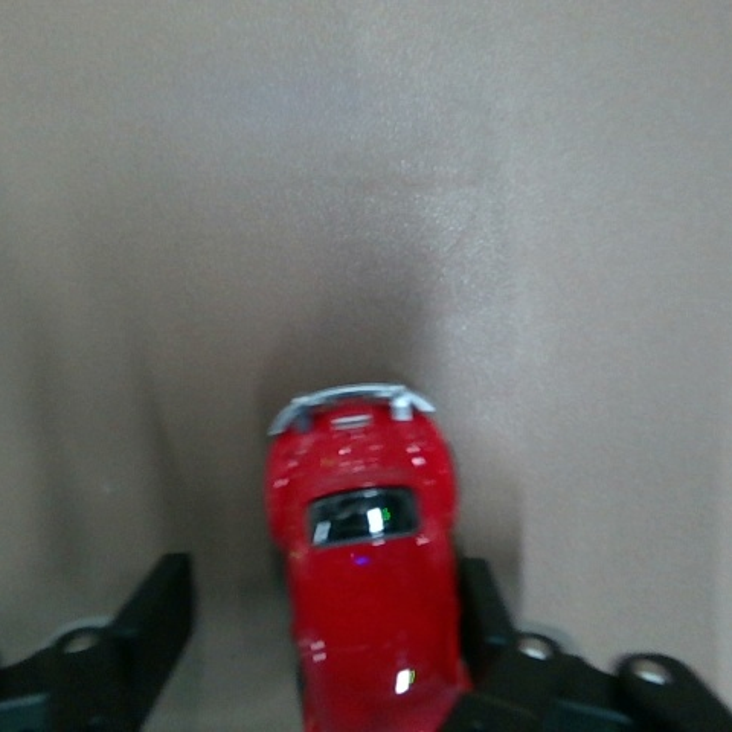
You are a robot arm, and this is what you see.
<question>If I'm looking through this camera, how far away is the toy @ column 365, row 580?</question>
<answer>About 12.5 cm.</answer>
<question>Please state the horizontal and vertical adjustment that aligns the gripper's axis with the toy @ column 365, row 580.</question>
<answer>Right: 1.0 cm, up: 1.9 cm.</answer>
